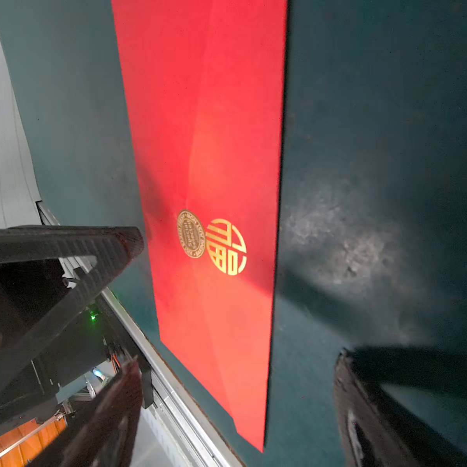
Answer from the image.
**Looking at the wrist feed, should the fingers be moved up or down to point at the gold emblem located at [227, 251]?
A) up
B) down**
A) up

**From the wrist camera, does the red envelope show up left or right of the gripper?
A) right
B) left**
B) left

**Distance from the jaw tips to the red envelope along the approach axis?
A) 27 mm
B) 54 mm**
B) 54 mm

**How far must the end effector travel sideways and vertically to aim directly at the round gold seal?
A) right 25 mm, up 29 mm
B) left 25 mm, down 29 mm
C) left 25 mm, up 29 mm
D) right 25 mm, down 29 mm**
C) left 25 mm, up 29 mm

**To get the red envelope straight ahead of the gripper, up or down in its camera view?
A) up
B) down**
A) up

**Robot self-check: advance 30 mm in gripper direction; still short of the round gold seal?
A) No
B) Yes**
B) Yes

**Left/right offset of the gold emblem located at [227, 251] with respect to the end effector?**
Left 3 mm

